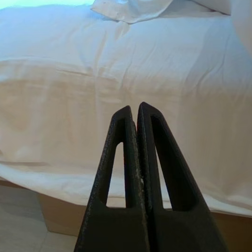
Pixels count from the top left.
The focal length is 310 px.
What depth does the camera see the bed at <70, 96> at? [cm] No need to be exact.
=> 49
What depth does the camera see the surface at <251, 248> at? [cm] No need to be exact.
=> 70
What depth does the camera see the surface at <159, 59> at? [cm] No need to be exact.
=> 46
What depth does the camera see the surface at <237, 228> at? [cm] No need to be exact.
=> 66
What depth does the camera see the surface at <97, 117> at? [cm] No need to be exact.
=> 51
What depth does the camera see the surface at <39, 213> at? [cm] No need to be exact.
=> 89
